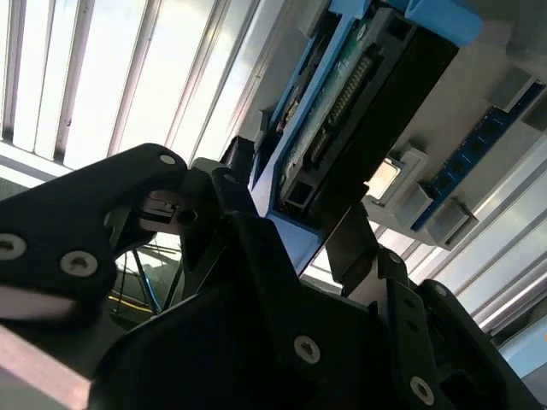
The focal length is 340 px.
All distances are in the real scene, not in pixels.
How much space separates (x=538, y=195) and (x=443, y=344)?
0.879ft

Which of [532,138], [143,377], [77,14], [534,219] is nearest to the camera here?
[143,377]

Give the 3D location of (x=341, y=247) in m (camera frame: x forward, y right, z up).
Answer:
(0.131, 0.027, -0.017)

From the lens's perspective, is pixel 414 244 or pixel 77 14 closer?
pixel 77 14

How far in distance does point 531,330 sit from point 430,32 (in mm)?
377

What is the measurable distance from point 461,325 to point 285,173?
7.4cm

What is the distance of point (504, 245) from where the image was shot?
0.319 m

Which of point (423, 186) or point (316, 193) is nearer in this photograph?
point (316, 193)

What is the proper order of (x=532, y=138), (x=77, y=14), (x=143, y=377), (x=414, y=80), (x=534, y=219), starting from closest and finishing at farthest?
(x=143, y=377) < (x=414, y=80) < (x=77, y=14) < (x=532, y=138) < (x=534, y=219)

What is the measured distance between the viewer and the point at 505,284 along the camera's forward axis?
34.7cm

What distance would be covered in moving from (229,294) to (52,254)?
0.119 feet

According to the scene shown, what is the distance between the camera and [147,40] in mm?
232

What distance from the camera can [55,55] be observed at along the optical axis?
0.238m

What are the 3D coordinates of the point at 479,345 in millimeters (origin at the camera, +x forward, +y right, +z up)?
(93, 57, -39)

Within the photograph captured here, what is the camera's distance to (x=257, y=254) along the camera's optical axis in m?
0.081

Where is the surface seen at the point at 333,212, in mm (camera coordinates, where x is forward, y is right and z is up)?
(111, 20, -3)

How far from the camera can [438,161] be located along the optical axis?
0.868 feet

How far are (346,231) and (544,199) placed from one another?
262 mm

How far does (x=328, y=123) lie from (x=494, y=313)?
380 mm

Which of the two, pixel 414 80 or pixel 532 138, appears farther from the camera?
pixel 532 138

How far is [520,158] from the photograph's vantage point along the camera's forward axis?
0.267 metres

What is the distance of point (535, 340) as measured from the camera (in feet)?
1.114

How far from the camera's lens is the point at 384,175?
0.855 ft
